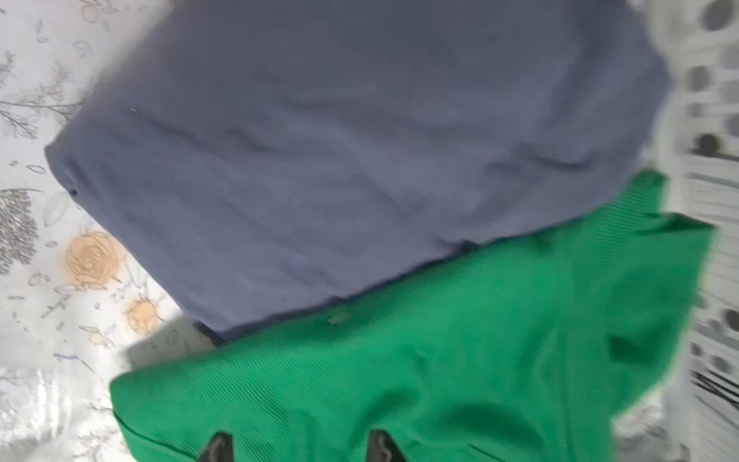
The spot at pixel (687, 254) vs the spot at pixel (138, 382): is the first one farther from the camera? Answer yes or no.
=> yes
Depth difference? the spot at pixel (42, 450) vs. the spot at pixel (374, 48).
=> approx. 3.3 cm
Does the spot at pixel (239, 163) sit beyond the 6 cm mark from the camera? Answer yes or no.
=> yes
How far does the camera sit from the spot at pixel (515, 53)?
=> approx. 17.5 cm
